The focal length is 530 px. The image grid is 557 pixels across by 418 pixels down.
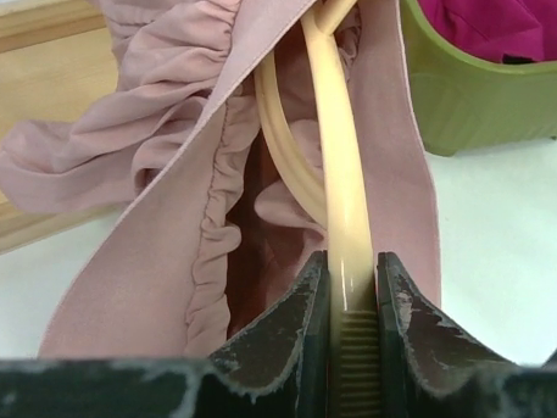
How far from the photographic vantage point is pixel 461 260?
1.661 feet

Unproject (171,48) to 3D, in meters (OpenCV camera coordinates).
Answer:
(-0.036, -0.055, 0.184)

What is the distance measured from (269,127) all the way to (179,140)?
37 mm

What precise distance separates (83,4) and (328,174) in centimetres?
54.2

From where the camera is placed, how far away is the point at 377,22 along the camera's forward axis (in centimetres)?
15.6

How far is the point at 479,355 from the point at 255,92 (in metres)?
0.128

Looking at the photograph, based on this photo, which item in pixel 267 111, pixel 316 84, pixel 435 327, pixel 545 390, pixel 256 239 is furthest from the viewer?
pixel 256 239

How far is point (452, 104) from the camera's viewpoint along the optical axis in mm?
460

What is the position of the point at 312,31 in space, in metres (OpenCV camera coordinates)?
(0.010, -0.052, 0.154)

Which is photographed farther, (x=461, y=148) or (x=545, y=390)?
(x=461, y=148)

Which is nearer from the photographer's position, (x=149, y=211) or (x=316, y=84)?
(x=316, y=84)

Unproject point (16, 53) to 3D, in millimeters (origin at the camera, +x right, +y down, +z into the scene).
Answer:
(-271, -164, 593)

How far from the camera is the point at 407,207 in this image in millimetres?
174

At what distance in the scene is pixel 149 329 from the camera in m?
0.186

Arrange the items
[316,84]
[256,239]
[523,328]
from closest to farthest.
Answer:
1. [316,84]
2. [256,239]
3. [523,328]

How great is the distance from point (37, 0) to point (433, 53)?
1.346 feet

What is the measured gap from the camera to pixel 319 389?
0.313 feet

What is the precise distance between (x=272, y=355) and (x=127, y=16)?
180mm

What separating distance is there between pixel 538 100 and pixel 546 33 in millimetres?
78

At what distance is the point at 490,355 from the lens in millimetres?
74

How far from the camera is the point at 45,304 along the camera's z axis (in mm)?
480

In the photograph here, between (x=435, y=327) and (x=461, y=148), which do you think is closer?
(x=435, y=327)

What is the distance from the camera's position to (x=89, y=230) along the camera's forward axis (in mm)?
511
